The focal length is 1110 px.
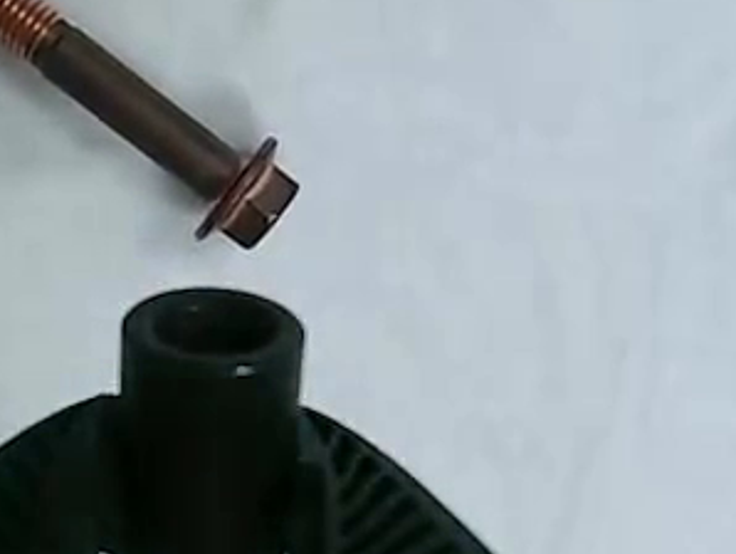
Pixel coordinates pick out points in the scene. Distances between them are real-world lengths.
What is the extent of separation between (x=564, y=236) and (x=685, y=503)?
0.056m

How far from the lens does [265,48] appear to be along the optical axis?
182 millimetres

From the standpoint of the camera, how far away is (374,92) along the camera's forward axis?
0.186 m

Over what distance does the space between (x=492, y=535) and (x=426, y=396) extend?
3.0 cm

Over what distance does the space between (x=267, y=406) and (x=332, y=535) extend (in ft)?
0.052

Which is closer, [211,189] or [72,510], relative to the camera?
[72,510]

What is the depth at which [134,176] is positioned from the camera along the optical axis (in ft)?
0.605

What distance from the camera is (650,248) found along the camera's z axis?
199mm

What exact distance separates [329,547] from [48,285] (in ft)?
0.316

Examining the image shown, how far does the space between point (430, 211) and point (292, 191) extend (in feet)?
0.092

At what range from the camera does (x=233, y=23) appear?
181 millimetres

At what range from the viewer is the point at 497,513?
20.7 centimetres

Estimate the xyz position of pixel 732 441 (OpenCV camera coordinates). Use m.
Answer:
(0.065, 0.029, 0.209)

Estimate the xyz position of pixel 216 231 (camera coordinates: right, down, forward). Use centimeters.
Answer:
(-2.6, -0.8, 18.8)

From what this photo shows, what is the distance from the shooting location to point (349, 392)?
198 millimetres

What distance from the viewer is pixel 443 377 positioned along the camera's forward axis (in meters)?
0.199

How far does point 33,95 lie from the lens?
179 mm

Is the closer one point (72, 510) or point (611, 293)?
point (72, 510)

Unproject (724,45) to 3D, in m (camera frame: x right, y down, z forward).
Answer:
(0.058, -0.038, 0.192)

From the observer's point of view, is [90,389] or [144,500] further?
[90,389]

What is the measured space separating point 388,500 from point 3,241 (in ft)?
0.318
